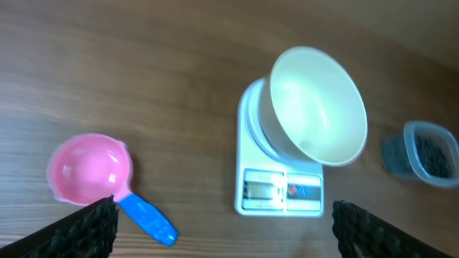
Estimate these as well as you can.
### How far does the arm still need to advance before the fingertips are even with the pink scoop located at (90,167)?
5.9 inches

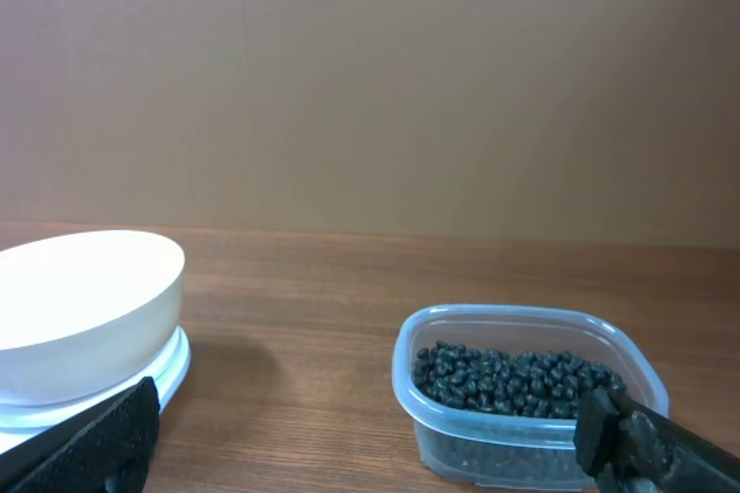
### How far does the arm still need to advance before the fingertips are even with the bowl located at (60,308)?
9.6 inches

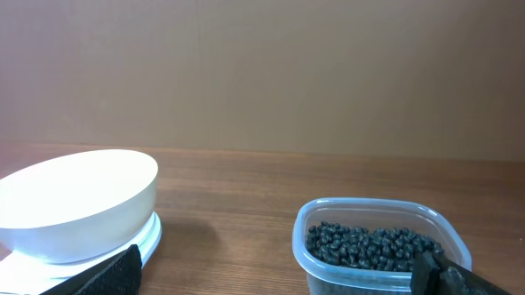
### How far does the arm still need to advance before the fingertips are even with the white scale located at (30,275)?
5.7 inches

